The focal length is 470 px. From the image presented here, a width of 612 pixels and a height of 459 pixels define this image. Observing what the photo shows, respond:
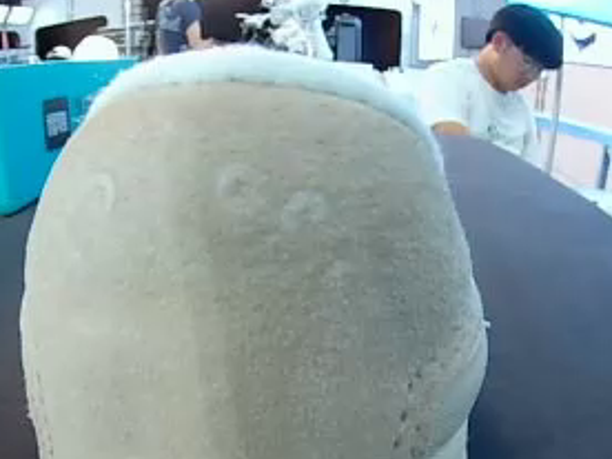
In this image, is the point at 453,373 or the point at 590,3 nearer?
the point at 453,373

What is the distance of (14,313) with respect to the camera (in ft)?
0.708

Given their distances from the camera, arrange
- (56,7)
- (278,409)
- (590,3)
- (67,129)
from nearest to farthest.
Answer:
1. (278,409)
2. (67,129)
3. (590,3)
4. (56,7)

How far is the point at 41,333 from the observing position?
2.25 inches

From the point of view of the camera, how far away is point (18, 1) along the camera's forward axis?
554.1 centimetres

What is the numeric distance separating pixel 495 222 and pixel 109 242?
407 millimetres

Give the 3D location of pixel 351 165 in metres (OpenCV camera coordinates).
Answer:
(0.006, -0.008, 0.057)

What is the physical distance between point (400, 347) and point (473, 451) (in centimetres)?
12.3

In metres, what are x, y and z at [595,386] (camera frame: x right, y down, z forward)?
(0.142, 0.068, 0.186)

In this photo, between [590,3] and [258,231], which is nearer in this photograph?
[258,231]

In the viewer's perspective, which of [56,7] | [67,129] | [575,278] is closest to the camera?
[575,278]

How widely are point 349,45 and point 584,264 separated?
3434 mm

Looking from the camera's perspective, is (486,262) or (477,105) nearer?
(486,262)

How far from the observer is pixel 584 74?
11.541ft

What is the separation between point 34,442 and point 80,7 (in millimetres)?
7215

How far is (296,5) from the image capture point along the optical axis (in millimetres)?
3038

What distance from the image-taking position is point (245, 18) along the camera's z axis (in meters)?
3.533

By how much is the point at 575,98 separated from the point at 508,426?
4.400 metres

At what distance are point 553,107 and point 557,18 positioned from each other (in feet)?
1.098

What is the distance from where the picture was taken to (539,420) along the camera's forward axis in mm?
165

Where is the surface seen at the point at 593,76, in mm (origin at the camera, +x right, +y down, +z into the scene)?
(2501, -1443, 3409)

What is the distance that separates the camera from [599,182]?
2568mm

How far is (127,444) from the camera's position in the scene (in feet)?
0.172
